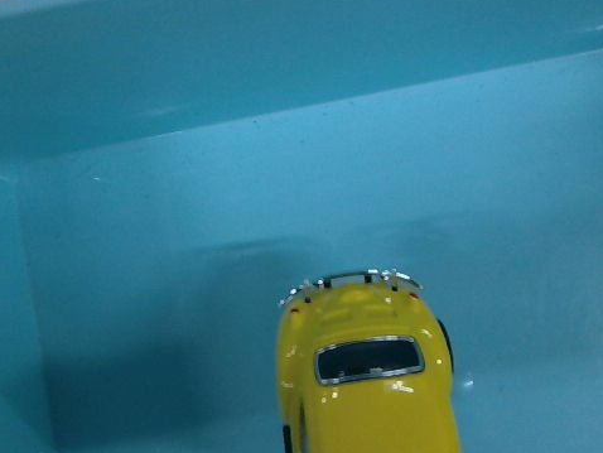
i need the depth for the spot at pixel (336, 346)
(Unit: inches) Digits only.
5.0
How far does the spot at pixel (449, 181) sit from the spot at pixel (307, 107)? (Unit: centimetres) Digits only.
5.9
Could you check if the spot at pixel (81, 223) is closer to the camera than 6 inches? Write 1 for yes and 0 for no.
0
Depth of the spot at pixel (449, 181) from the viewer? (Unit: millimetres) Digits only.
207
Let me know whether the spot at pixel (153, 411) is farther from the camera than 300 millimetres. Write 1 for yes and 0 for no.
0
